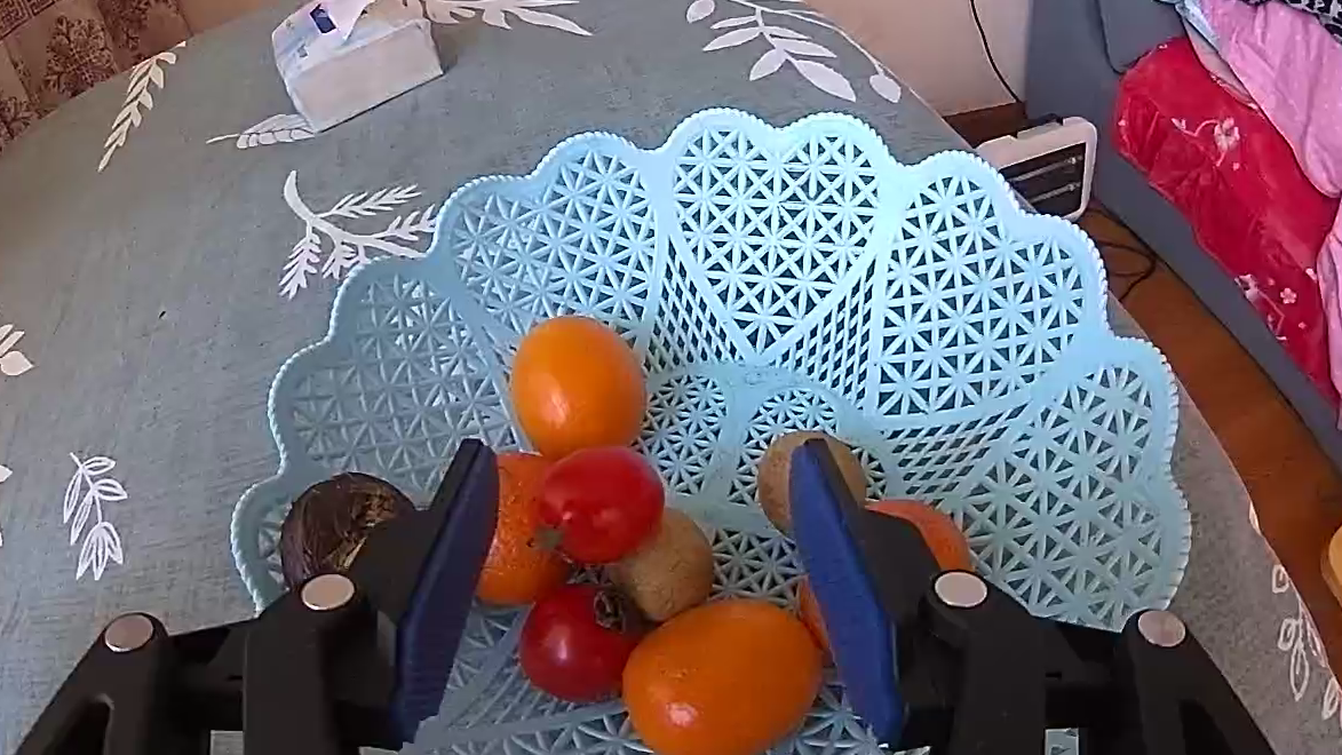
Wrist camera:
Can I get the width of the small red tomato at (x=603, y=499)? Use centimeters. about 2.5 centimeters
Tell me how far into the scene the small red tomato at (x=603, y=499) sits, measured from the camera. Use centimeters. about 14.2 centimeters
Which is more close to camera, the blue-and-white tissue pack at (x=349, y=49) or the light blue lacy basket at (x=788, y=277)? the light blue lacy basket
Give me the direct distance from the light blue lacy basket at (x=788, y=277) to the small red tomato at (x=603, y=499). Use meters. about 0.103 meters
